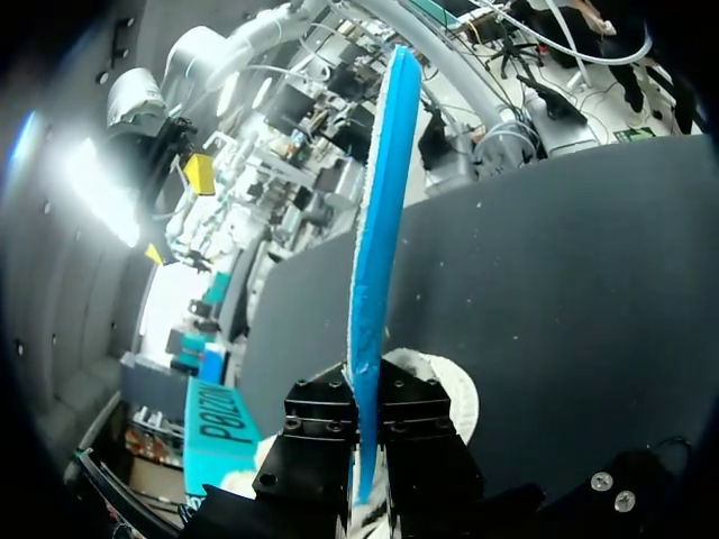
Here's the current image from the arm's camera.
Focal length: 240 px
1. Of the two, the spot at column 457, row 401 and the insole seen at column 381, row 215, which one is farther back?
The spot at column 457, row 401.
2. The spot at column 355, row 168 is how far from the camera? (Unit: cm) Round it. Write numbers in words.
One hundred ninety-nine centimetres.
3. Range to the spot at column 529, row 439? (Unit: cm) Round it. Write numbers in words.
Nine centimetres.
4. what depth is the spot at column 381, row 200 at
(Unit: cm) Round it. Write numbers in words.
Six centimetres.
